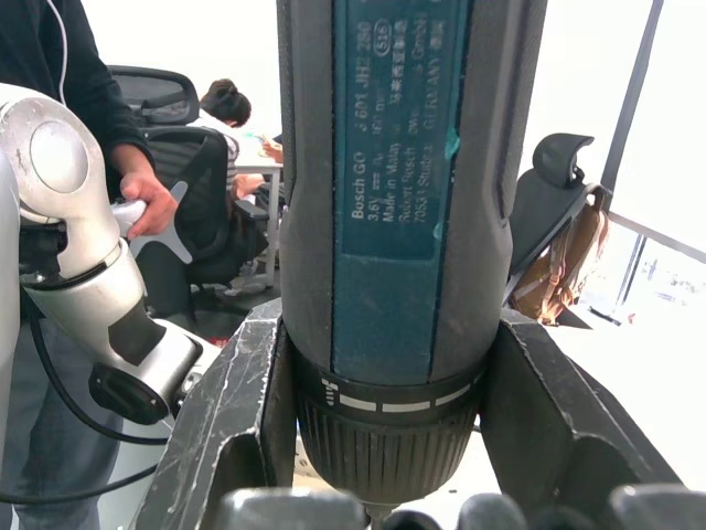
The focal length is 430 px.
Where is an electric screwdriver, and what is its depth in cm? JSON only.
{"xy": [405, 93], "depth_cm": 5.6}
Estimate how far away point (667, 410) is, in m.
0.484
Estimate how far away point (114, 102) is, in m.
0.664
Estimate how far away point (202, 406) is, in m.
0.061
